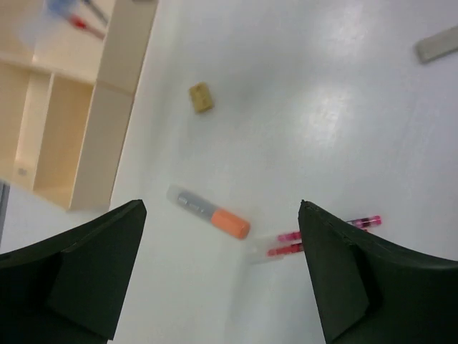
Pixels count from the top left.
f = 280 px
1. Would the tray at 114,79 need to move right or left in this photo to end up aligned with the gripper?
Right
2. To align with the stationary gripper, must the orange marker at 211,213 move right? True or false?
True
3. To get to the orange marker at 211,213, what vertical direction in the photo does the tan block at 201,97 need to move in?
Down
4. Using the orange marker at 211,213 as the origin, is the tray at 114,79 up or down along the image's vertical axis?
Up
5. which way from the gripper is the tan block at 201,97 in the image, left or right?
Left
